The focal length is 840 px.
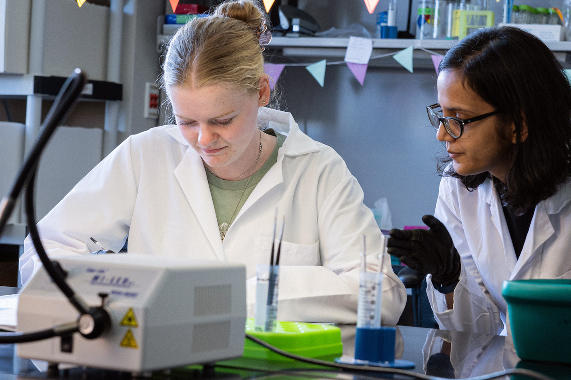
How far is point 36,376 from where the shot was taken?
1.00m

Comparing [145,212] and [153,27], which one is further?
[153,27]

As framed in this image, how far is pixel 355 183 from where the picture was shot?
6.19ft

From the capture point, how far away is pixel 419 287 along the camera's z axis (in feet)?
9.63

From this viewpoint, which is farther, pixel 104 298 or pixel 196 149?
pixel 196 149

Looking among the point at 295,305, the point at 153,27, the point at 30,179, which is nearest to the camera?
the point at 30,179

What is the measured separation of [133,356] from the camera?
0.94m

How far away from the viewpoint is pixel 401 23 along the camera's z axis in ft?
12.3

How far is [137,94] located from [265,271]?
265cm

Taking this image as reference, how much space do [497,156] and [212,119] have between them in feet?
1.99

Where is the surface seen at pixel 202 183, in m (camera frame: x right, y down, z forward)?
(-0.18, -0.01, 1.87)

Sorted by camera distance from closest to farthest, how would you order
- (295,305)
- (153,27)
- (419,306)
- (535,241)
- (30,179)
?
(30,179)
(295,305)
(535,241)
(419,306)
(153,27)

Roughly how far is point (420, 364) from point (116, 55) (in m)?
2.80

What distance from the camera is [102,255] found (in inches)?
41.4

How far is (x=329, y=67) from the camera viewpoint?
383 cm

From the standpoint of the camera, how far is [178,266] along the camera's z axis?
97cm

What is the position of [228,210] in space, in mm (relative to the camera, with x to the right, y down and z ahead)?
(-128, 45, 1897)

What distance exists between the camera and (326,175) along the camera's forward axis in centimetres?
188

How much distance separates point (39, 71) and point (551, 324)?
2.63 metres

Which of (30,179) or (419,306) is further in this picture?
(419,306)

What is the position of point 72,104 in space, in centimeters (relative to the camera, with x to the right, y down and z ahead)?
(-24, -10, 95)

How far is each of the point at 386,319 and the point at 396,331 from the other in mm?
136

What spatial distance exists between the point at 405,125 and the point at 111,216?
7.01 feet
